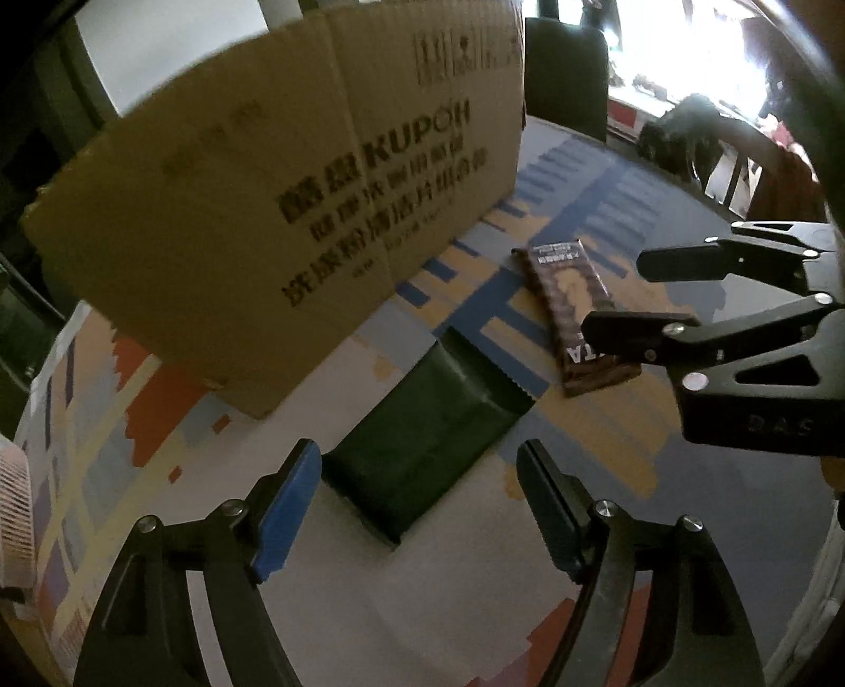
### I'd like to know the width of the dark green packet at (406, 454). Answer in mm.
Best guess: 46 millimetres.

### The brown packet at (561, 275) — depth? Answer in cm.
The depth is 16.2 centimetres.

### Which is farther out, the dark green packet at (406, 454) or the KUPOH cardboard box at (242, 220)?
The more distant is the dark green packet.

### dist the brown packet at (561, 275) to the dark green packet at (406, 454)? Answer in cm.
They're about 12.4 centimetres apart.

